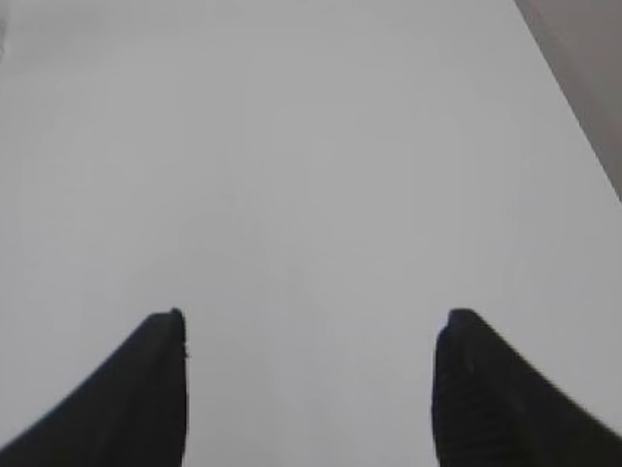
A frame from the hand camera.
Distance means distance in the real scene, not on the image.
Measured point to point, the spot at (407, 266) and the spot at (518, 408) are 32.3 cm apart.
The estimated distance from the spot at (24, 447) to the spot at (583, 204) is 42.1 cm.
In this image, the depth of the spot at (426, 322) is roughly 38.9 cm.
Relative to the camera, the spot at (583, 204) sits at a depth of 44.7 cm.
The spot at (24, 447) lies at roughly 7.9 cm from the camera.
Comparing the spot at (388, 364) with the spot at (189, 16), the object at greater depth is the spot at (189, 16).
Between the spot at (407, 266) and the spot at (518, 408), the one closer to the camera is the spot at (518, 408).
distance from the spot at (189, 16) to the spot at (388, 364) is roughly 30.5 cm
